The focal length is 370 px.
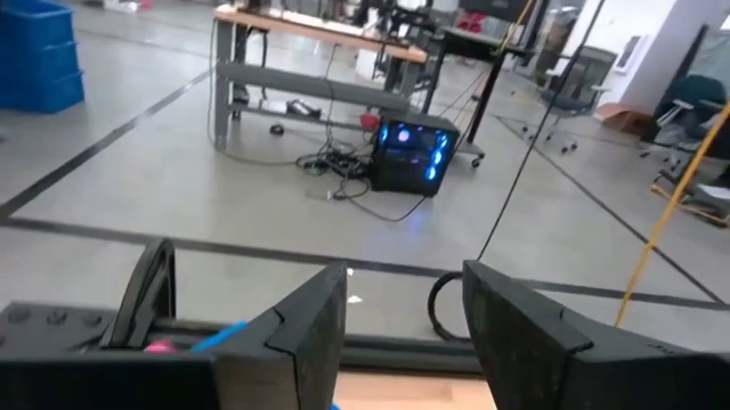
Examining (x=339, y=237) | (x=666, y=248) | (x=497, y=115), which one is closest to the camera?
(x=339, y=237)

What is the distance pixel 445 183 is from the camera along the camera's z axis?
268.6 centimetres

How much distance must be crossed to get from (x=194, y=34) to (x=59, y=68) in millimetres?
2754

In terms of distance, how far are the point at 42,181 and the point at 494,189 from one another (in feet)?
8.87

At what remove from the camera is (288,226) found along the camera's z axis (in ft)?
6.01

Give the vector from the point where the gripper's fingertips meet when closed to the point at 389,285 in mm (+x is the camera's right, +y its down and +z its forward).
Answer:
(86, 323, 1543)

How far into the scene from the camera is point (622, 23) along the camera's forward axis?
4.64 m

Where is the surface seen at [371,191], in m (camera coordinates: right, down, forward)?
(0.021, -0.106, 2.330)

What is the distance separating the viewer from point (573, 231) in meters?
2.50

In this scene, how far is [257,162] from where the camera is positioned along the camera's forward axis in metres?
2.33

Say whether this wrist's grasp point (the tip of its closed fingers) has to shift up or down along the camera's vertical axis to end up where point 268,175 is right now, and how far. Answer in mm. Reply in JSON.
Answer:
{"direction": "up", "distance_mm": 215}

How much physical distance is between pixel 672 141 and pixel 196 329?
604.2cm

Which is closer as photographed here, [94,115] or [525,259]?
[525,259]

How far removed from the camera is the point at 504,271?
192.5 centimetres

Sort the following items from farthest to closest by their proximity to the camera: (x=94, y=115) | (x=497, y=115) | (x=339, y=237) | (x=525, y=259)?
(x=497, y=115) > (x=94, y=115) > (x=525, y=259) > (x=339, y=237)

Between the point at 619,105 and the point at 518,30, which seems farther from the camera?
the point at 619,105

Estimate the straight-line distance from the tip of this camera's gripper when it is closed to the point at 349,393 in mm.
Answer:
172

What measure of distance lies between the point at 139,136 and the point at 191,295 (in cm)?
140.5

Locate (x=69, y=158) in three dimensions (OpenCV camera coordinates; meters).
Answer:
(-1.544, -0.258, 1.887)

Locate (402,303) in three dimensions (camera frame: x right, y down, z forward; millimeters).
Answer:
(145, 403, 1570)

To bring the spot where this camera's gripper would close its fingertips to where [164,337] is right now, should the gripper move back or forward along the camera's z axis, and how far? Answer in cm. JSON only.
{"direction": "forward", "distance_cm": 12.9}

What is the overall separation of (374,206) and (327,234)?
1.433ft

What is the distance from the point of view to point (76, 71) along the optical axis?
2.45m

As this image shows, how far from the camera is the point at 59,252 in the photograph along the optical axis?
4.499 feet

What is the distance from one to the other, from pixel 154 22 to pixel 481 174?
467.1 cm

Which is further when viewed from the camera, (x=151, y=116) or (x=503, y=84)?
(x=503, y=84)

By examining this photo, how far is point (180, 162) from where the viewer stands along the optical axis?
2.11 m
